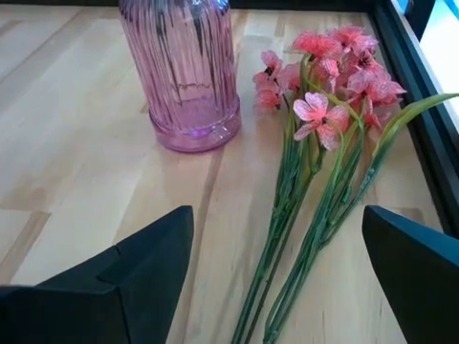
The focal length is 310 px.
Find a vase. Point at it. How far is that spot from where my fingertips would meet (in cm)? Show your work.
Where the fingertips would meet: at (286, 221), depth ≈ 10.9 cm
Vase: at (176, 29), depth ≈ 16.1 cm
Ahead = object depth − fingertip depth = 16.1 − 10.9 = 5.2 cm
Right of the fingertips ≈ -5.2 cm
Down from the fingertips ≈ -9.1 cm
Straight-line distance = √(ahead² + right² + down²) = √(5.2² + (-5.2)² + (-9.1)²) = 11.7 cm
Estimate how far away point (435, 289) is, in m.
0.07
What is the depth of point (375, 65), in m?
0.23
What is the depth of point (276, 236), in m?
0.17
